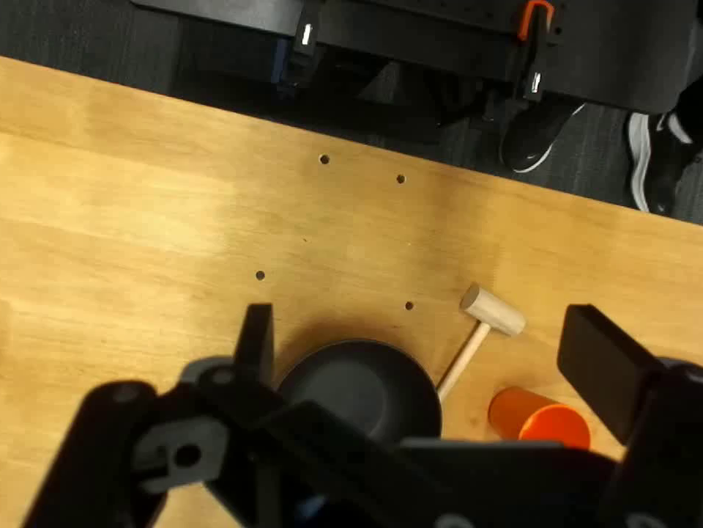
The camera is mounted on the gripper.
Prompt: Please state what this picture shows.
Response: The picture shows a dark round bowl, a wooden mallet and an orange cup on a wooden table, with black gripper parts in the foreground.

Prompt: Depth of the spot at pixel 164,34 from the viewer? Use m. Just the number.
Response: 1.166

Prompt: Please tell me the depth of the spot at pixel 614,427 as seen from the camera. Use m. Just the number.
Response: 0.137

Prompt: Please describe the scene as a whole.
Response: A light wooden table with several small dark holes holds a dark round bowl, a small wooden mallet and an orange cup lying on its side. Black gripper parts extend into the lower part of the view. Beyond the table's edge are black equipment, a dark floor and a person's dark shoes with white soles.

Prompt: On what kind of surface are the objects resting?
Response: A light wooden tabletop.

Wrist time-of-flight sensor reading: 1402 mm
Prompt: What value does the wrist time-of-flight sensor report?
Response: The wrist time-of-flight sensor reports 1402 mm.

